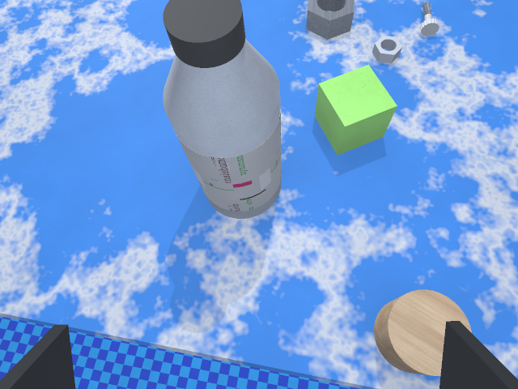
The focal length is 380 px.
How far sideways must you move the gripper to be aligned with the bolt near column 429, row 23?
14.2cm to the right
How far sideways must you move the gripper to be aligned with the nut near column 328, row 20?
5.9cm to the right
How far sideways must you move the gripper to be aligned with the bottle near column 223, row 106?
1.4cm to the left
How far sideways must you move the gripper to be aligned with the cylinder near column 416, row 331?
8.4cm to the right
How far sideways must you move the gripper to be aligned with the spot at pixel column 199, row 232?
4.0cm to the left
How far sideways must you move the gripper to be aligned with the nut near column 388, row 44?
11.1cm to the right
